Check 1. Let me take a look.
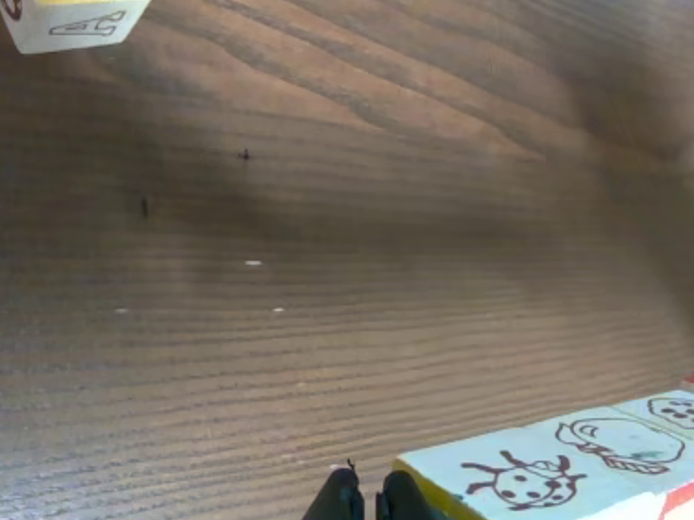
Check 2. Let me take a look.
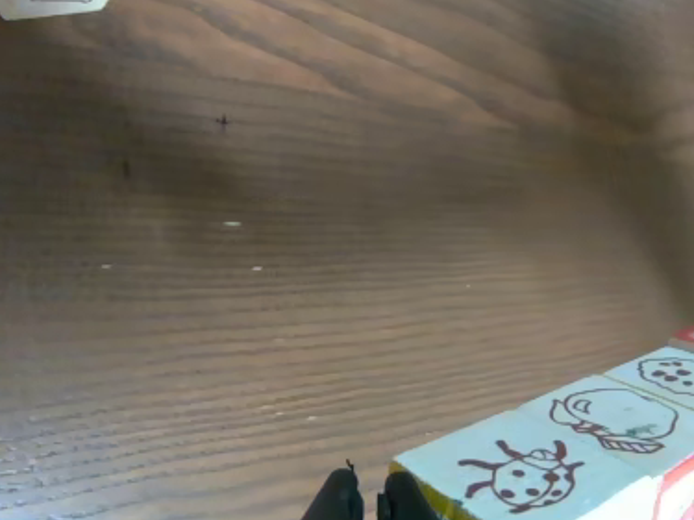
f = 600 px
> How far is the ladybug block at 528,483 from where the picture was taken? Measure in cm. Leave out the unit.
9
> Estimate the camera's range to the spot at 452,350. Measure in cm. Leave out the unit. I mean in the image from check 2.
27
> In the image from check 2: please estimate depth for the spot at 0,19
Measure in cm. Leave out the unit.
18
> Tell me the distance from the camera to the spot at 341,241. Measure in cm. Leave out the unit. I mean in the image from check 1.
22
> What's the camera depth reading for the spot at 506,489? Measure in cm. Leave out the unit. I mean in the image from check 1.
9
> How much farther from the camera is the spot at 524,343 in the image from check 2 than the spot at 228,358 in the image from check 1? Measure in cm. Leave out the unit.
11
